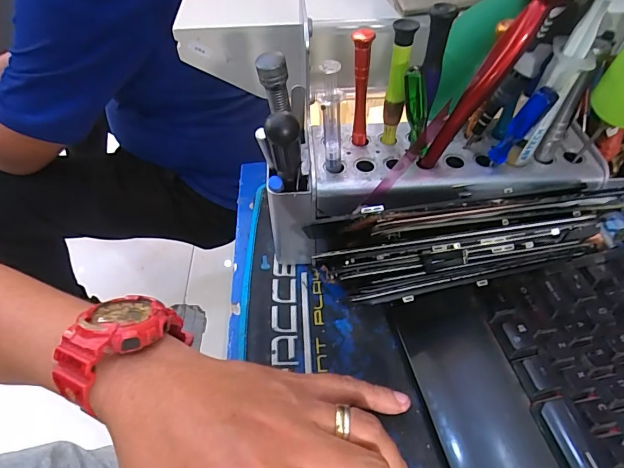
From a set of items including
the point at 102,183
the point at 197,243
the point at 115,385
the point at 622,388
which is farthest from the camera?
the point at 197,243

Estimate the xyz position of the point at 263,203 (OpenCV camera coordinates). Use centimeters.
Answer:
(-4.5, -2.9, 38.7)

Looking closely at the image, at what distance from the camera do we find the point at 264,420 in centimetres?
20.8

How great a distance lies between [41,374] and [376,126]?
27.5cm

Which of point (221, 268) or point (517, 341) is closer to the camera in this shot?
point (517, 341)

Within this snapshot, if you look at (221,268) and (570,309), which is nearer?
(570,309)

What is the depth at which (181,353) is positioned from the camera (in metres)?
0.244

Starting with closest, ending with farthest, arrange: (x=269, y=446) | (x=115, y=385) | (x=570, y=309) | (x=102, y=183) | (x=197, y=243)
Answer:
(x=269, y=446)
(x=115, y=385)
(x=570, y=309)
(x=102, y=183)
(x=197, y=243)

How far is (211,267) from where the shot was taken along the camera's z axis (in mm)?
1485

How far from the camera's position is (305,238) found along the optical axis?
1.025 feet

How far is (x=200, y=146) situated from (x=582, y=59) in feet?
2.152

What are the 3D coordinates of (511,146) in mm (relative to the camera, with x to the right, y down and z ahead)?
(127, -56, 265)

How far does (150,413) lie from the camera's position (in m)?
0.208

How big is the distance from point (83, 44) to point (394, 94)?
55.5 centimetres

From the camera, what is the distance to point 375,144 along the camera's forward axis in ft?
0.980

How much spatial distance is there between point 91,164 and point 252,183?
56.0 centimetres

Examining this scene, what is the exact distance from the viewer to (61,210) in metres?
0.761

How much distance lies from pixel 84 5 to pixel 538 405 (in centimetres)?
69.8

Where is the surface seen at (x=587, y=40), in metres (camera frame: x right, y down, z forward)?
(0.145, -0.102, 0.219)

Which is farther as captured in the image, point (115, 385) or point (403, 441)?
point (403, 441)

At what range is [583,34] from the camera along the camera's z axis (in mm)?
217

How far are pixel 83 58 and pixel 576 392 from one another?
728 millimetres

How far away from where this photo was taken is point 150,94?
706mm
